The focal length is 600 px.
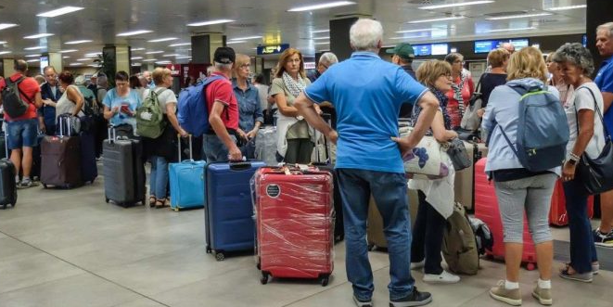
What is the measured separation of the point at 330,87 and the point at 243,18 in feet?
32.6

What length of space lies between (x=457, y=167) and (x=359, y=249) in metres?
0.83

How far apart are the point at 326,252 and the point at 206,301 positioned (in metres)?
0.78

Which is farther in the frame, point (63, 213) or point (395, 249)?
point (63, 213)

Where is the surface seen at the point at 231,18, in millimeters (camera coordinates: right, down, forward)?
(-1582, -2852, 12641)

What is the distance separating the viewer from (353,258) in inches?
127

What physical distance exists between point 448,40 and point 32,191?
1584 centimetres

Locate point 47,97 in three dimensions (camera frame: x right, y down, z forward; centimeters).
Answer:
(-355, -76, 824)

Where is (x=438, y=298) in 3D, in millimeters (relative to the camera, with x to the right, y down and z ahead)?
(750, 824, 3435)

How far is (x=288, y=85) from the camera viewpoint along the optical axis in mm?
4815

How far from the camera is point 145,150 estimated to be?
6346 millimetres

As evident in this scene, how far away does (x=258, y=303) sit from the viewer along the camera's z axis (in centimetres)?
342

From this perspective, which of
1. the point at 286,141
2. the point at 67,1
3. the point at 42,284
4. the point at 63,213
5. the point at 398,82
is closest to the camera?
the point at 398,82

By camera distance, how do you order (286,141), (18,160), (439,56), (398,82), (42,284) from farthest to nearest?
(439,56), (18,160), (286,141), (42,284), (398,82)

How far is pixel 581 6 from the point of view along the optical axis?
11.7 m

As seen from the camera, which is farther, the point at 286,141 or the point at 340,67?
the point at 286,141

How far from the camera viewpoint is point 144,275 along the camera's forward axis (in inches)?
159

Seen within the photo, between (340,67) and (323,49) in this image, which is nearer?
(340,67)

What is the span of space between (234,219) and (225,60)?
122 centimetres

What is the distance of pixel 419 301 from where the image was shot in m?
3.31

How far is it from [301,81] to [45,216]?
3036 millimetres

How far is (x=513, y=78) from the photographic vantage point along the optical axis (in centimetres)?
329

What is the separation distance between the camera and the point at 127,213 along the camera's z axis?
6099mm
